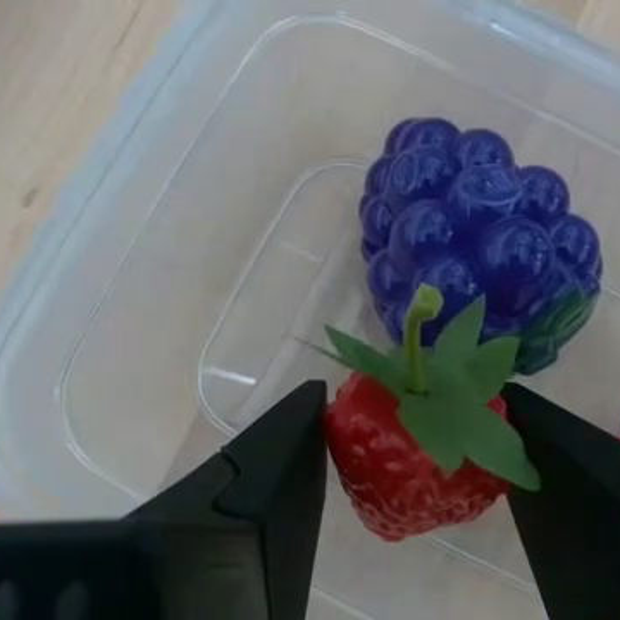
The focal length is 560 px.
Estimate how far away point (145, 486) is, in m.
0.139
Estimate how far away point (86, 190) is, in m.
0.149
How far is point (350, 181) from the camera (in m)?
0.153
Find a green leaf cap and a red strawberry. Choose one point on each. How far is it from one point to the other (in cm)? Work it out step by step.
Green leaf cap: pixel (458, 388), depth ≈ 8.7 cm
Red strawberry: pixel (407, 474), depth ≈ 8.5 cm
Difference across the image ≈ 1.5 cm
Depth difference = 8.7 - 8.5 = 0.2 cm
Total distance = √(difference across the image² + depth difference²) = √(1.5² + 0.2²) = 1.5 cm
